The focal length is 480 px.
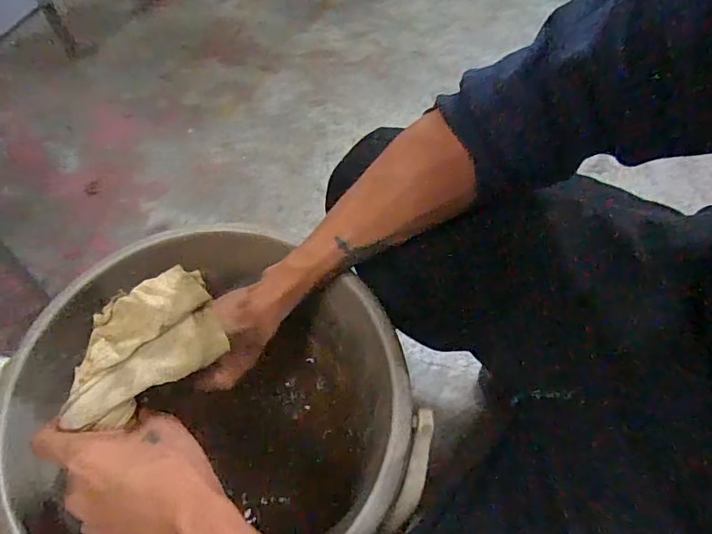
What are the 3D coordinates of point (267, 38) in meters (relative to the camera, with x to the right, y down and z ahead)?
(-0.191, -0.485, 1.010)

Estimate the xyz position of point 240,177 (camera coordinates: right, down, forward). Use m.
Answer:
(-0.211, -0.162, 0.854)

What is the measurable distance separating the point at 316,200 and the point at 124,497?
62.4cm

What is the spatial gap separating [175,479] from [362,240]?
20.7 cm

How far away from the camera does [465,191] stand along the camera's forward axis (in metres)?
0.351

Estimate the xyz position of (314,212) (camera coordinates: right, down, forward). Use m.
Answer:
(-0.074, -0.095, 0.831)

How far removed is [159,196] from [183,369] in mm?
595

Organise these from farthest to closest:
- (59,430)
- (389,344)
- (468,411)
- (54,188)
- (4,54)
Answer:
1. (4,54)
2. (54,188)
3. (468,411)
4. (389,344)
5. (59,430)

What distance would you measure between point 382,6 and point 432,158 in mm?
923

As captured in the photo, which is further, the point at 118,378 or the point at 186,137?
the point at 186,137

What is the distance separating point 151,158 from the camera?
0.855 metres

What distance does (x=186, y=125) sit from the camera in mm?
910

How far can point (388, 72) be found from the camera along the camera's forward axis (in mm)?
1028

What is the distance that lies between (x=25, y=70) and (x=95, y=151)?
0.850 feet

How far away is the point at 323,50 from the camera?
1023 mm

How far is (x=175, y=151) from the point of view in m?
0.873

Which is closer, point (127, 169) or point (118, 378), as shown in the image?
point (118, 378)

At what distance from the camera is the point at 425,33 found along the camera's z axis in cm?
107.3

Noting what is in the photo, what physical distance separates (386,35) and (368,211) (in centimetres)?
84.4

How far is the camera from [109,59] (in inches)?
36.84

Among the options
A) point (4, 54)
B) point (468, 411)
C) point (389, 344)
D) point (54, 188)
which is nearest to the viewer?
point (389, 344)

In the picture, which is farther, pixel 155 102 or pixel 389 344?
pixel 155 102

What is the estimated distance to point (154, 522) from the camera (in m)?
0.271
